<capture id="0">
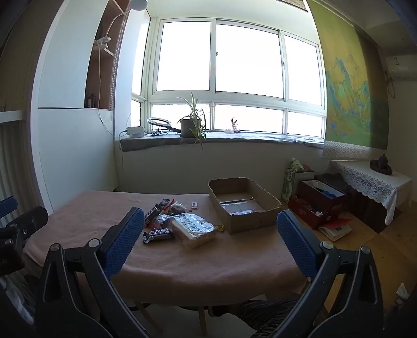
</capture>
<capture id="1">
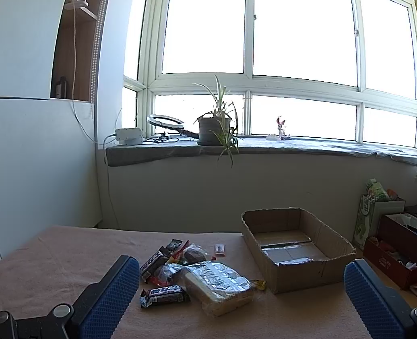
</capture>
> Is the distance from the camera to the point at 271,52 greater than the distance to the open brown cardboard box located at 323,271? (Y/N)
Y
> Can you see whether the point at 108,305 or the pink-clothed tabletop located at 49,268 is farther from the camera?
the pink-clothed tabletop located at 49,268
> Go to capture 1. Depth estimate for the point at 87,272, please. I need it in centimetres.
43.5 cm
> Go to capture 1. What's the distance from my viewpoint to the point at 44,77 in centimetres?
59.5 cm
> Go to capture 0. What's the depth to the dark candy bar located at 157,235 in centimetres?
35.3 cm
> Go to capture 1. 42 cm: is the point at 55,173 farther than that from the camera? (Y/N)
Y
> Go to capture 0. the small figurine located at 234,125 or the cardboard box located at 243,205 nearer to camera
the cardboard box
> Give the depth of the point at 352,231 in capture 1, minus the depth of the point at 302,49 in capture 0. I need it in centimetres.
-48.9 cm
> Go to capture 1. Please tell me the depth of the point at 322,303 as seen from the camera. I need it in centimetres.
32.7 cm
